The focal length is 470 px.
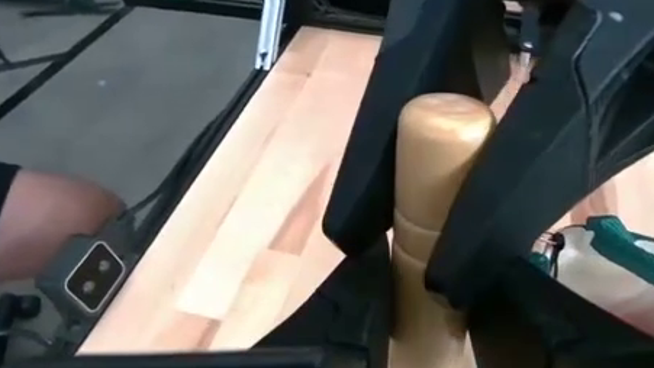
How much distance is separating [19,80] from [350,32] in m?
1.992

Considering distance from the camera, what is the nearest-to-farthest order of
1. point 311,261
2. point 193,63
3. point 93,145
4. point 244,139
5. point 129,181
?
point 311,261, point 244,139, point 129,181, point 93,145, point 193,63

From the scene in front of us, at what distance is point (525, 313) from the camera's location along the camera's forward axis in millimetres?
64

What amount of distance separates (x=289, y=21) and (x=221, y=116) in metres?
0.194

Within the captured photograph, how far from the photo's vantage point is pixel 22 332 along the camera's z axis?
1378 mm

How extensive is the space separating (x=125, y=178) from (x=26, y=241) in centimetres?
117.7

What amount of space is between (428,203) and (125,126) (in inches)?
76.25

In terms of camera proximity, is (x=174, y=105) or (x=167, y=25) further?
(x=167, y=25)

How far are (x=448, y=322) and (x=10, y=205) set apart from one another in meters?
0.579

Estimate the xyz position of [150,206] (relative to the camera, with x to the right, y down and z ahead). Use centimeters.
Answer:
(-16.1, 2.0, 45.7)

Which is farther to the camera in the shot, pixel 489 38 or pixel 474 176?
pixel 489 38

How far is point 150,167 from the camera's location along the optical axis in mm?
1693

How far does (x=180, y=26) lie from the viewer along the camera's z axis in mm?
2302

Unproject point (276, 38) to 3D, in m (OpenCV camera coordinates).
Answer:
(-0.062, -0.186, 0.602)

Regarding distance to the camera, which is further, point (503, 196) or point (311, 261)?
point (311, 261)

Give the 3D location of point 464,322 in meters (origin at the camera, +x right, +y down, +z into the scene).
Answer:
(0.027, 0.027, 0.090)

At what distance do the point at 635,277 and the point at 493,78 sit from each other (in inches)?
7.57

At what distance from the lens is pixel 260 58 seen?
59.9cm

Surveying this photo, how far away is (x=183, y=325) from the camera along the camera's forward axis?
38.4 cm

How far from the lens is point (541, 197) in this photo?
0.068m

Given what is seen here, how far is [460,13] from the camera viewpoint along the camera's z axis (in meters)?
0.089

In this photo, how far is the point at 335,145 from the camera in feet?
1.630

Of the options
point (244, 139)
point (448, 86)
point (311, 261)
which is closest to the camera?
point (448, 86)
